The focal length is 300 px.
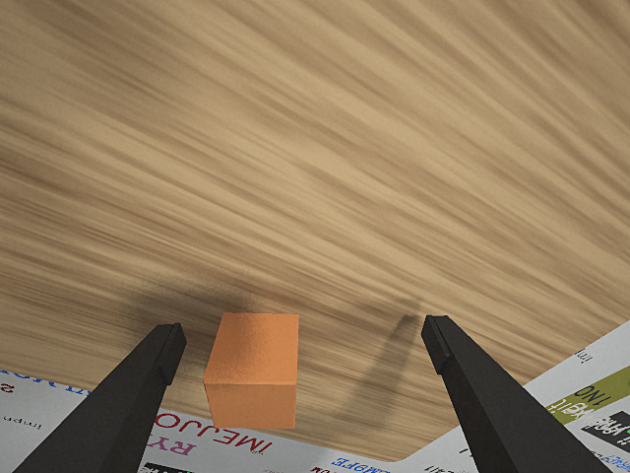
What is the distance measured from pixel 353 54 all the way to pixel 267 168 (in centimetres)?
4.3

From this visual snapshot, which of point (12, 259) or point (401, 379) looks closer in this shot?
point (12, 259)

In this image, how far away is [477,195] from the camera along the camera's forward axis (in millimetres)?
109

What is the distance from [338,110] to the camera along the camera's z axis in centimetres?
9.3

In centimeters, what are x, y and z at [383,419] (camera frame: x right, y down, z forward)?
(4.5, 12.0, 19.6)

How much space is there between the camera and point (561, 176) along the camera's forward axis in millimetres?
106

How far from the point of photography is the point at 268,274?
0.418 feet

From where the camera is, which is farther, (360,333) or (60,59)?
(360,333)

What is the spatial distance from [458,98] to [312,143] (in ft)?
0.153

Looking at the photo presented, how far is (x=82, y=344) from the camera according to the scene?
149 mm

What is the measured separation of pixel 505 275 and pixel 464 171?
57 mm

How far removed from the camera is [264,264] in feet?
0.409

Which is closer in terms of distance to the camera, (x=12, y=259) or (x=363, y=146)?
(x=363, y=146)

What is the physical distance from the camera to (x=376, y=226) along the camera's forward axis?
0.379 feet

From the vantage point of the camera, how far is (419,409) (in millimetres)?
190

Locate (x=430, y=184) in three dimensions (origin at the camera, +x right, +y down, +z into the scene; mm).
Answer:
(41, -18, 107)
